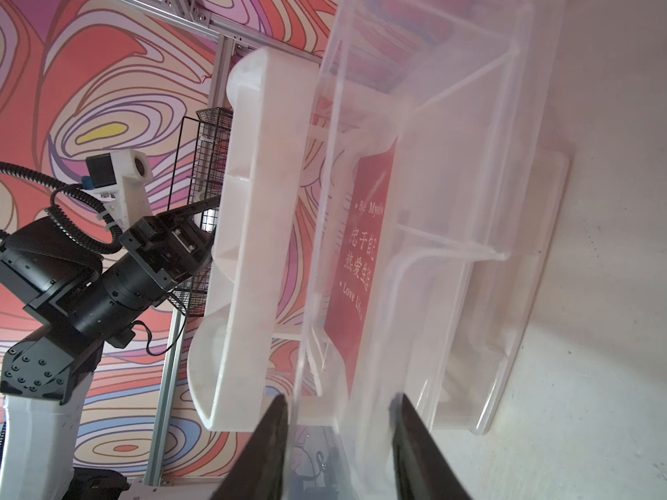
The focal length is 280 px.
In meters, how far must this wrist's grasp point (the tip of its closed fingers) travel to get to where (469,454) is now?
0.241

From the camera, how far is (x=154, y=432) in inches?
26.82

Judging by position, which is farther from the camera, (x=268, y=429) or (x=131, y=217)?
(x=131, y=217)

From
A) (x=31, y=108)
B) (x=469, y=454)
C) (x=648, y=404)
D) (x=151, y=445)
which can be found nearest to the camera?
(x=648, y=404)

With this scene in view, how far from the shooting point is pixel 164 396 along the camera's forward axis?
674 mm

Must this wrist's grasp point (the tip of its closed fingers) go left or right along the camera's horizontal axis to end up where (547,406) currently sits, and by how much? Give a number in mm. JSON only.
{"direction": "right", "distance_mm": 153}

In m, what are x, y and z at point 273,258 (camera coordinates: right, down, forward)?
(-0.040, 0.005, 0.190)

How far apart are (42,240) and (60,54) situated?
1.716ft

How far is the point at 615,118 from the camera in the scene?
0.619 ft

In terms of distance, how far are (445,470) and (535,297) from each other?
21.4cm

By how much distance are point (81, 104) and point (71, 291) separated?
491mm

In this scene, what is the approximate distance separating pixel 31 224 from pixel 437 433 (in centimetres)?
46.1

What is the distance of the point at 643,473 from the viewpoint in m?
0.148

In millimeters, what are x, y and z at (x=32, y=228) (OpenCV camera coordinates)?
(-293, -20, 282)

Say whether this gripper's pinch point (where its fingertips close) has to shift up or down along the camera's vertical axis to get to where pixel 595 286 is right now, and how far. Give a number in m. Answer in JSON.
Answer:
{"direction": "up", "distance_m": 0.028}

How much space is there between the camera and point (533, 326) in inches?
8.69

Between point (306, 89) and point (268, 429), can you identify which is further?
point (306, 89)

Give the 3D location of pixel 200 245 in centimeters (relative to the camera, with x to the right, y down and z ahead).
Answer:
(-14.7, -0.5, 31.7)

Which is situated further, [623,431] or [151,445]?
[151,445]

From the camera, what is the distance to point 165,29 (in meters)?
0.607

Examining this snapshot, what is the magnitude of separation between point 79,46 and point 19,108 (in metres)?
0.161

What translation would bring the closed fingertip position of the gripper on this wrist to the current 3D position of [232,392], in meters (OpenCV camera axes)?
(-0.074, 0.043, 0.103)

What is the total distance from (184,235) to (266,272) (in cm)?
17.3

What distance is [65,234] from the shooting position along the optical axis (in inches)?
11.63

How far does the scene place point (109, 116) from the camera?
0.601m

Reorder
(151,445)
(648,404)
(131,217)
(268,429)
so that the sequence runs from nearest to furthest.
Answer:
(268,429) < (648,404) < (131,217) < (151,445)

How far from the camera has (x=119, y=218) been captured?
0.995ft
